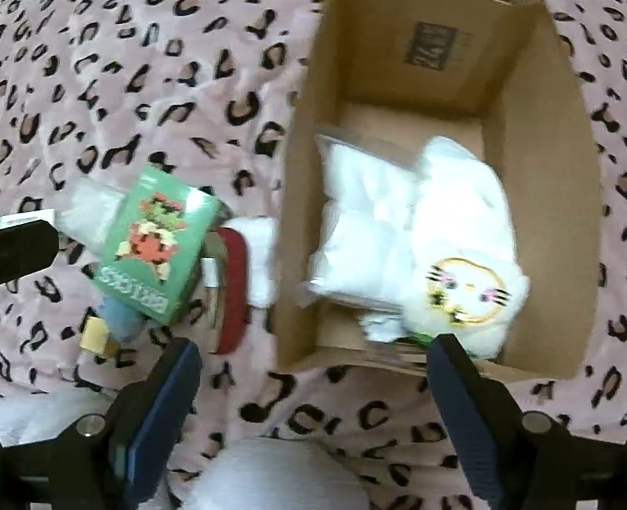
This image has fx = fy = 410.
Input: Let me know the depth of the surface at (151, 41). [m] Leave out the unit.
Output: 0.395
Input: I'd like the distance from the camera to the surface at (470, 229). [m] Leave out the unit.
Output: 0.248
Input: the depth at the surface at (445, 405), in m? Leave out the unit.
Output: 0.100
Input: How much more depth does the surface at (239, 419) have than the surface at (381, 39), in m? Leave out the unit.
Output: 0.072
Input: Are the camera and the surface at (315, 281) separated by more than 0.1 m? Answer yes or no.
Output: Yes.
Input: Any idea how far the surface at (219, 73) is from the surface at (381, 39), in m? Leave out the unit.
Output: 0.195
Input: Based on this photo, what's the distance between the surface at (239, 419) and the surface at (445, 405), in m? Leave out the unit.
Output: 0.265
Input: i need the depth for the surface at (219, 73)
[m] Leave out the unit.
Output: 0.381
